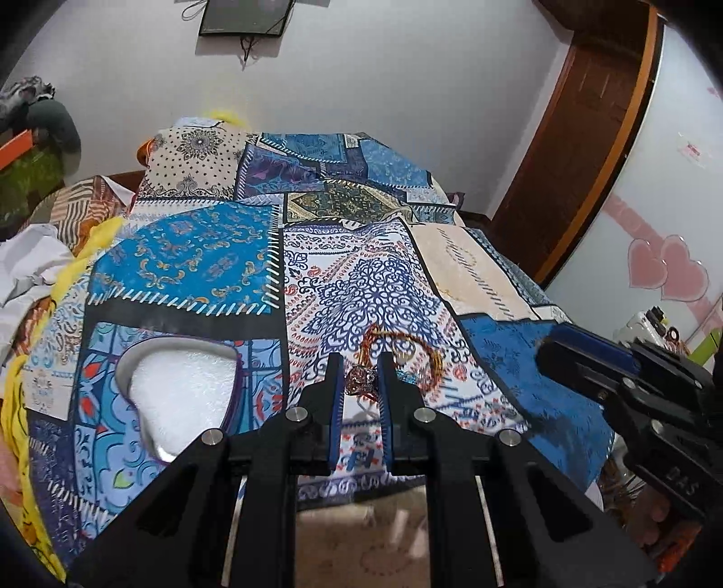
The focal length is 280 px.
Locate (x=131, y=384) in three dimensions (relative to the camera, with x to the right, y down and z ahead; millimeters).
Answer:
(-163, 65, 137)

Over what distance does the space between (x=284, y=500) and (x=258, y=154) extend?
25.85 inches

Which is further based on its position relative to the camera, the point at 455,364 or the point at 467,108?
the point at 467,108

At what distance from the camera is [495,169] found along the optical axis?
185.4cm

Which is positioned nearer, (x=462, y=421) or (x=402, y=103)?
(x=462, y=421)

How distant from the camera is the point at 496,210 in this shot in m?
2.107

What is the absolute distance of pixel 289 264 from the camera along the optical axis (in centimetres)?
29.9

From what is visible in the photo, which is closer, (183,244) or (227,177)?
(183,244)

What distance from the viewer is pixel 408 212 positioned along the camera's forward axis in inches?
19.13

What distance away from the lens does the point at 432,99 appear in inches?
51.95

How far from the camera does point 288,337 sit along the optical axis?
238 mm

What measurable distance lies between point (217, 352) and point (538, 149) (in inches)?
89.40

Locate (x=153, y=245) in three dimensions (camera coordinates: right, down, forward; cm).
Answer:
(-23.2, -5.1, 24.1)

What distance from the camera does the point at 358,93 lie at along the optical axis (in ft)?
3.914

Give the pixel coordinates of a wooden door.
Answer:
(583, 149)

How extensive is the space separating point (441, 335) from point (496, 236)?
2162mm

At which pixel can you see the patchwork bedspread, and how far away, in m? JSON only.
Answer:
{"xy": [190, 267], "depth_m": 0.255}

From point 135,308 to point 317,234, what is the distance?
0.771 ft

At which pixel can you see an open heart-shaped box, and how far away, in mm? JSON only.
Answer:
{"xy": [181, 389], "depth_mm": 150}

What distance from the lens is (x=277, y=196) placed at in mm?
453
